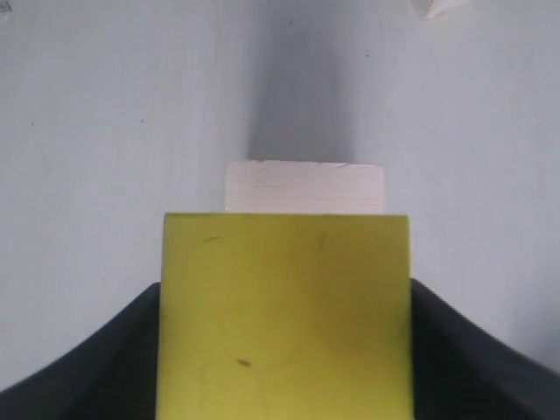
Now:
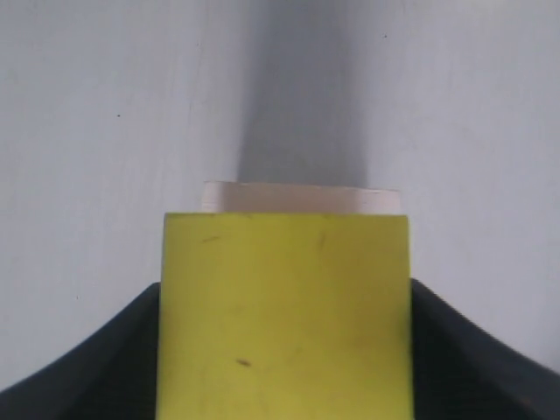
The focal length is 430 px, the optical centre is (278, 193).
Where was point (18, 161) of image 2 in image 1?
[52, 158]
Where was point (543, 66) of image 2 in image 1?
[497, 79]
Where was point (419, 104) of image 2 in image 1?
[397, 110]
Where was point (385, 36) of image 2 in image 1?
[367, 55]
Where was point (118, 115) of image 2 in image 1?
[141, 120]
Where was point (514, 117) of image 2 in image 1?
[474, 121]
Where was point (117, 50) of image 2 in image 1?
[141, 65]
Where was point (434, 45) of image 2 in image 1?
[407, 63]
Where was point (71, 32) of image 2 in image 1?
[100, 50]
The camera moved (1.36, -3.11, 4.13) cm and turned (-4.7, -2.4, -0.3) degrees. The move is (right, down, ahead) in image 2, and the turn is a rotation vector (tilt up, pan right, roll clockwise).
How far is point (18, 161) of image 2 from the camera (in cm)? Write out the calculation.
Same point in image 1: (52, 158)
Lens distortion: small
With the camera's turn undone = (52, 158) rotated by (4.7, 2.4, 0.3) degrees = (73, 122)
Shift in x = 73 - 18 = 55 px
Pixels from centre = 73 - 278 = -205 px
Depth = (focal length · move right - pixels from centre · move ahead) / shift = (430 · 1.36 - (-205) · 4.13) / 55 = (584.8 - (-846.65)) / 55 = 1431.45 / 55 = 26.0 cm
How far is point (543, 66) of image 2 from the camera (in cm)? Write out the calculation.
Same point in image 1: (497, 79)
Lens distortion: small
With the camera's turn undone = (497, 79) rotated by (4.7, 2.4, 0.3) degrees = (527, 38)
Shift in y = 38 - 66 = -28 px
Pixels from centre = 38 - 193 = -155 px
Depth = (focal length · move down - pixels from centre · move ahead) / shift = (430 · (-3.11) - (-155) · 4.13) / (-28) = (-1337.3 - (-640.15)) / (-28) = -697.15 / (-28) = 24.9 cm
